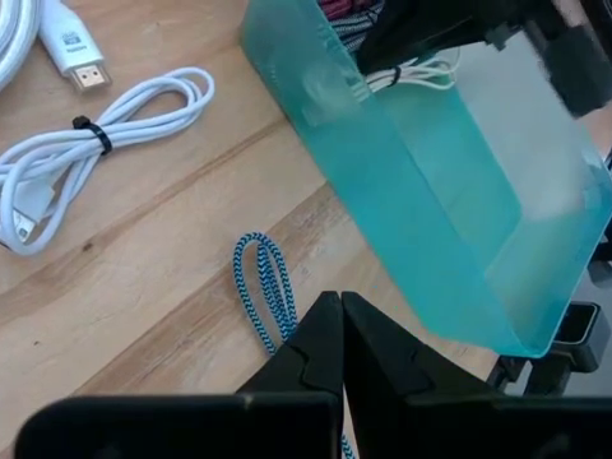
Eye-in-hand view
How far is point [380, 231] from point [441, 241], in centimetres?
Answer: approx 4.1 centimetres
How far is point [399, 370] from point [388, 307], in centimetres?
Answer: approx 19.6 centimetres
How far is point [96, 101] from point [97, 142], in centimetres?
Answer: approx 2.6 centimetres
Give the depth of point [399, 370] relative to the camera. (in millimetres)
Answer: 65 millimetres, roughly.
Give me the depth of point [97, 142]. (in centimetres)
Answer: Approximately 17.5 centimetres.
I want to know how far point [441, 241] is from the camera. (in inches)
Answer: Estimated at 8.3 inches.
